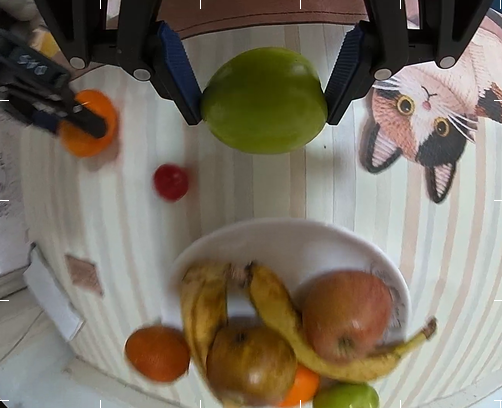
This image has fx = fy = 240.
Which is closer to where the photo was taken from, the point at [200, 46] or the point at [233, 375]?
point at [233, 375]

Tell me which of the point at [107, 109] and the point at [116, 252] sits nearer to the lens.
point at [107, 109]

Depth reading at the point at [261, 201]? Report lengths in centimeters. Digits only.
18.9

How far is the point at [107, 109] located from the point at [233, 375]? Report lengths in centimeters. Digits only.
23.0

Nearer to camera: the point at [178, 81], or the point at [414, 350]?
point at [178, 81]

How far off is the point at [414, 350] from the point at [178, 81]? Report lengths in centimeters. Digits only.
32.4

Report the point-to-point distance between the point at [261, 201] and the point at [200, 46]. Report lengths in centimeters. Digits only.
15.2

